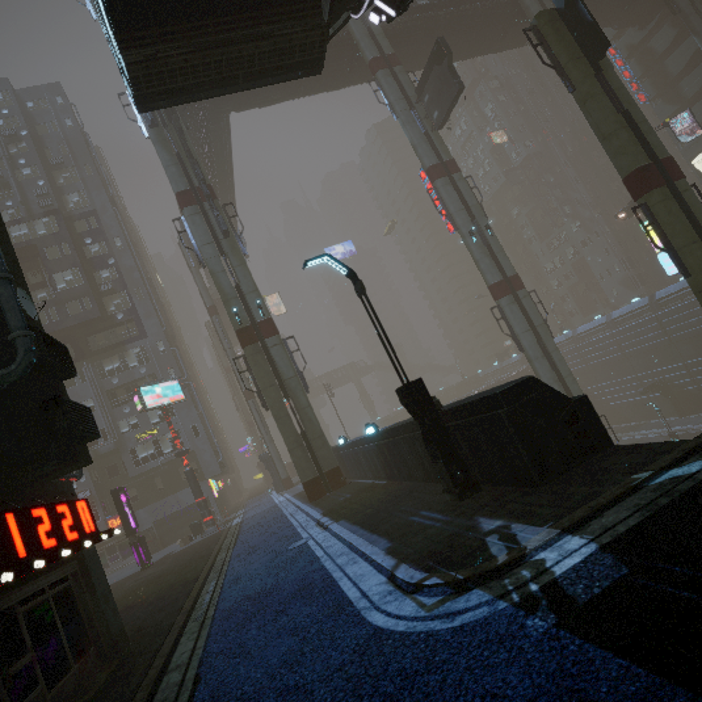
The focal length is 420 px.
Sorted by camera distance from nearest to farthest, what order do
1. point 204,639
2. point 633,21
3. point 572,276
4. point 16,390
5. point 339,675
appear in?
point 339,675
point 16,390
point 204,639
point 633,21
point 572,276

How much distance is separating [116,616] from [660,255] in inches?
1604

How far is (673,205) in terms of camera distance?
57.6ft

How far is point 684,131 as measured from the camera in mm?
50977

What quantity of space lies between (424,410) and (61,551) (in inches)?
307

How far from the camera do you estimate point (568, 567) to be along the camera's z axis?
16.3 feet

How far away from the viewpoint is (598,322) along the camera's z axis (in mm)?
56186

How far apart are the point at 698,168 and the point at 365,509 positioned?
59136mm

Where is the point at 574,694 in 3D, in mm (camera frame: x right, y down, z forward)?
(1715, 2658, 3161)

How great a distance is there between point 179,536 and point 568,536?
38416 mm

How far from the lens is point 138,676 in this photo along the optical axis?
7.40 meters

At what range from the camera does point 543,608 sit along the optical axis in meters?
4.39

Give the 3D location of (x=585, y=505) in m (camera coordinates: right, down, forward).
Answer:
(3.55, 2.37, 6.40)

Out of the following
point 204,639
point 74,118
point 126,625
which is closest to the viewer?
point 204,639

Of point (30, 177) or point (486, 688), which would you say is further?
point (30, 177)

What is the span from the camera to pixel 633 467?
7.14m

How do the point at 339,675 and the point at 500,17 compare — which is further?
the point at 500,17

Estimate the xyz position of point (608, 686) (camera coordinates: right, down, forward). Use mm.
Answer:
(1936, 2543, 3110)

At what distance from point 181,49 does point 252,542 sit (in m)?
17.2

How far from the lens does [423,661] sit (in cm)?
433

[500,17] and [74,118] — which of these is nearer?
[500,17]

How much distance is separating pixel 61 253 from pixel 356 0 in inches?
1475

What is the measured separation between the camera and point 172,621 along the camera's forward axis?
33.5 ft
